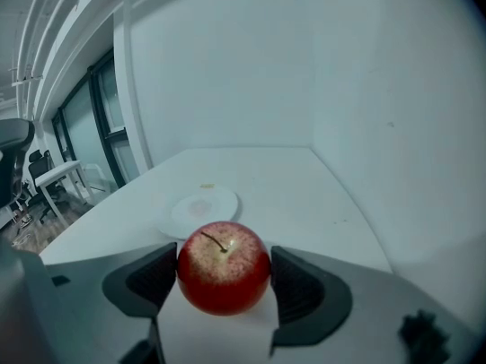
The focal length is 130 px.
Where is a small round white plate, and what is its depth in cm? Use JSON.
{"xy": [191, 211], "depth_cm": 26.0}
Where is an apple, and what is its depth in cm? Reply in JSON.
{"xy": [224, 264], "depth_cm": 6.8}
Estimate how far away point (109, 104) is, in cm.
110.9
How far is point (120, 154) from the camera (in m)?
1.373
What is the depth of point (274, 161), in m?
0.422
